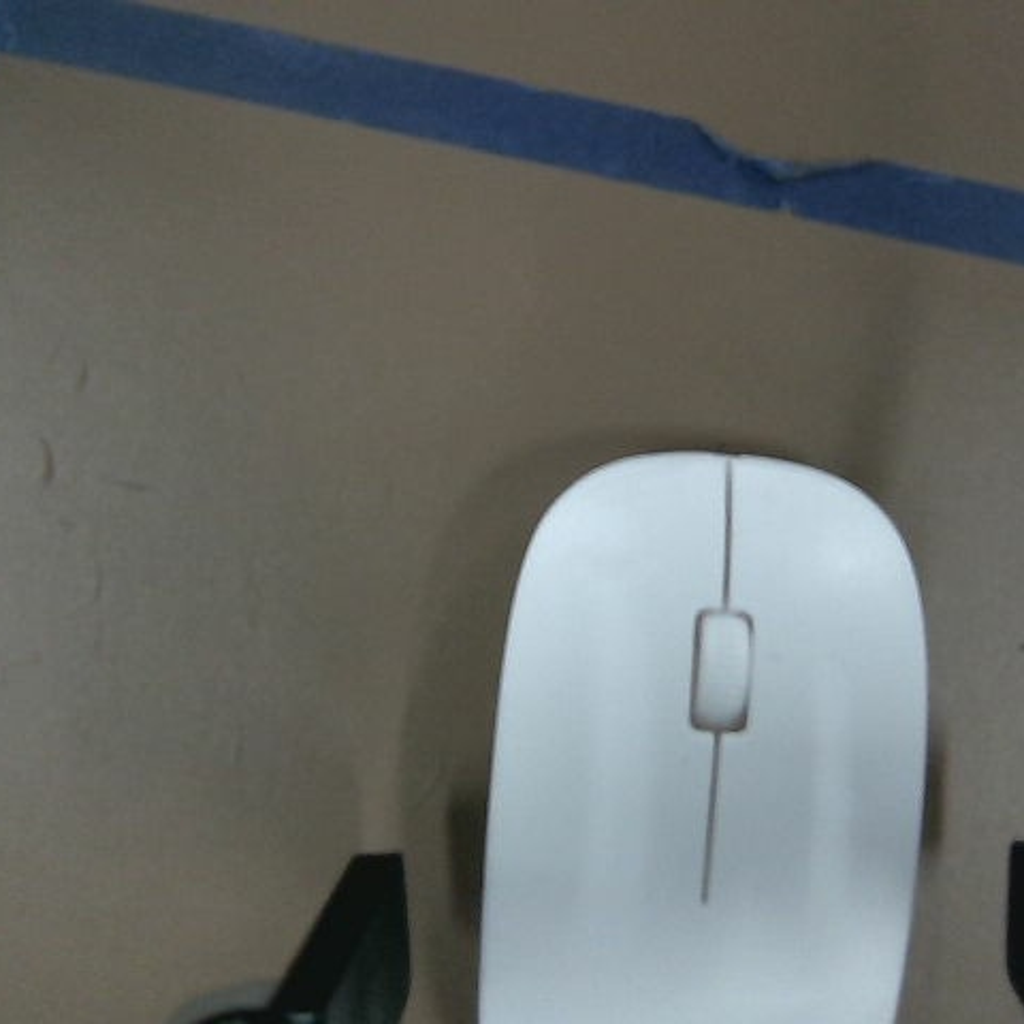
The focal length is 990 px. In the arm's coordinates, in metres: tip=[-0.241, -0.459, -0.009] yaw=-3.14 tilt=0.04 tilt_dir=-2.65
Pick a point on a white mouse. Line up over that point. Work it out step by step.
White mouse: pixel (711, 726)
Going straight down, the gripper lands at: (700, 869)
Error right in the picture ≈ -0.001 m
Error up in the picture ≈ 0.031 m
Picture right, in the arm's axes = (cos(yaw), sin(yaw)) = (cos(-3.14), sin(-3.14)) = (-1.000, -0.002)
Picture up, in the arm's axes = (-sin(yaw), cos(yaw)) = (0.002, -1.000)
Move = error right × picture right + error up × picture up = -0.001 × (-1.000, -0.002) + 0.031 × (0.002, -1.000) = (0.001, -0.031) m
Target = tip + move = (-0.241, -0.459) + (0.001, -0.031) = (-0.240, -0.490) m
Distance to move = √(0.001² + (-0.031)²) = 0.031 m
Lined up before moving (within 0.02 m)? 0.031 ≥ 0.02, so no
